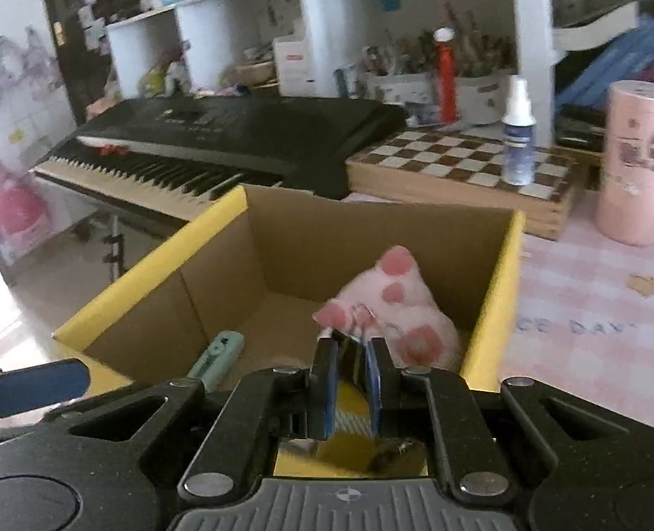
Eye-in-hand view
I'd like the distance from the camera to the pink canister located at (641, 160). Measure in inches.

14.5 in

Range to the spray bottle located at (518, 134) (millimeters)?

433 mm

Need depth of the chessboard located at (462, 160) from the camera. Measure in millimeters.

542 mm

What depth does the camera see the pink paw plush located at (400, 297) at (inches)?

12.3 in

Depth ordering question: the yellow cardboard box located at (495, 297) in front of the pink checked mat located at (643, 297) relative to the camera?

Yes

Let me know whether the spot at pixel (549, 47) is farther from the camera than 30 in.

No

